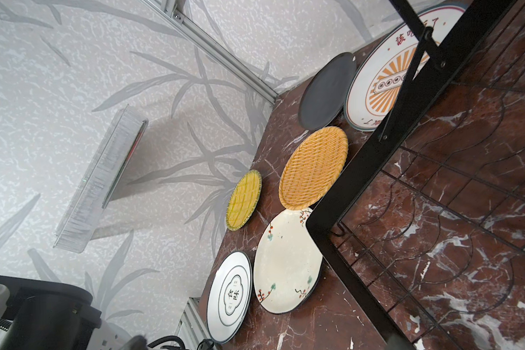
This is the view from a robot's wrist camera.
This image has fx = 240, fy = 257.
The way the orange woven plate at (313, 168) must go, vertically in the frame, to land at the cream floral plate at (287, 262) is down.
To avoid the orange woven plate at (313, 168), the gripper should sidestep left.
As seen in the photo, from the gripper the cream floral plate at (287, 262) is off to the right.
